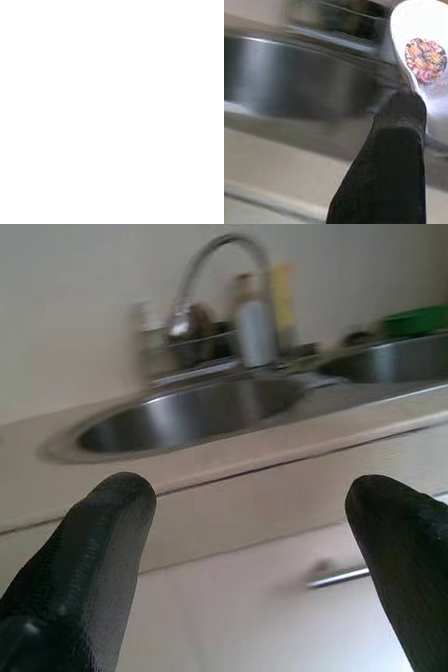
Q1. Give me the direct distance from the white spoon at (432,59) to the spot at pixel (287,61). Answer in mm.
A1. 628 millimetres

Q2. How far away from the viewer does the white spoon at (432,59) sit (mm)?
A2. 138 millimetres

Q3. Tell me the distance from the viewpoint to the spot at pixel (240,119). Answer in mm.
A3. 376 millimetres

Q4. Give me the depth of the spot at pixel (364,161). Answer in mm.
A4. 70 millimetres

